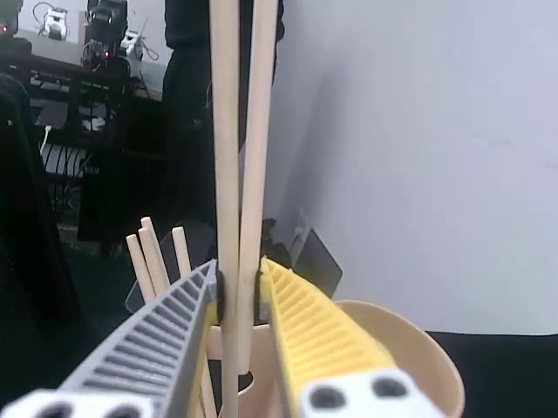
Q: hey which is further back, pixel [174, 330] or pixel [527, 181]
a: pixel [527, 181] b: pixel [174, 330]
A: a
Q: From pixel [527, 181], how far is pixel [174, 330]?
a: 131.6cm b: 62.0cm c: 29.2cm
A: b
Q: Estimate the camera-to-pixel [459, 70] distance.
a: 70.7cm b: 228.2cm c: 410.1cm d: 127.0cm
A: a
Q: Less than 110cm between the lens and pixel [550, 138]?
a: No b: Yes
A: b
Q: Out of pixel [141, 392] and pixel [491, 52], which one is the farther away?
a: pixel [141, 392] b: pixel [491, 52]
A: b
